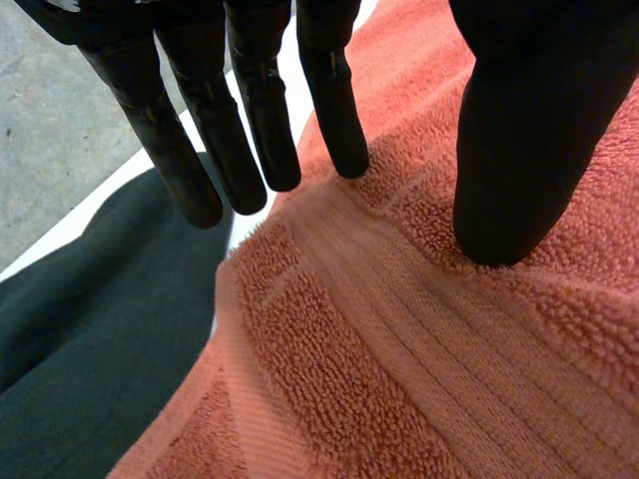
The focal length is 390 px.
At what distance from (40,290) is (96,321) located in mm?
42

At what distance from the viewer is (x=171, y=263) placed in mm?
200

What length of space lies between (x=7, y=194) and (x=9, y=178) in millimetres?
18

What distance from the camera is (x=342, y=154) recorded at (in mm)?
147

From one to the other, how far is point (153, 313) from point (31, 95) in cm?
39.8

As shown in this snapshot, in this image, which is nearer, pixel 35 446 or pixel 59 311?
pixel 35 446

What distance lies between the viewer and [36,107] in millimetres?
433

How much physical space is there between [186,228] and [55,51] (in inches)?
14.43

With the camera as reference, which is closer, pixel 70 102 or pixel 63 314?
pixel 63 314

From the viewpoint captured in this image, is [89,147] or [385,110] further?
[89,147]

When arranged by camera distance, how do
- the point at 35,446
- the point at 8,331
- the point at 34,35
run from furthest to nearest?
the point at 34,35 → the point at 8,331 → the point at 35,446

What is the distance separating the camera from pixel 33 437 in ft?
0.48

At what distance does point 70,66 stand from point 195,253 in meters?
0.39

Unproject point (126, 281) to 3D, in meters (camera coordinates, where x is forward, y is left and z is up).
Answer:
(0.207, 0.103, -0.021)

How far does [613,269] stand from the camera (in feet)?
0.32

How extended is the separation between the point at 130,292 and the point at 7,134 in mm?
364

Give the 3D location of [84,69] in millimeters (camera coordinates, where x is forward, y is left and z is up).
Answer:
(450, 274, 202)

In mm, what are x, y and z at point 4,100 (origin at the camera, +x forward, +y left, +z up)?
(414, 337, 152)

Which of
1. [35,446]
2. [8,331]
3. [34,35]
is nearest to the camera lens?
[35,446]

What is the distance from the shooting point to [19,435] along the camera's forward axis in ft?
0.49

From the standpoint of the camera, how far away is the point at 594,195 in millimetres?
113

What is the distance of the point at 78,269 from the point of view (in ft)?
0.69

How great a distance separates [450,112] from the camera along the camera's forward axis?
0.16 m
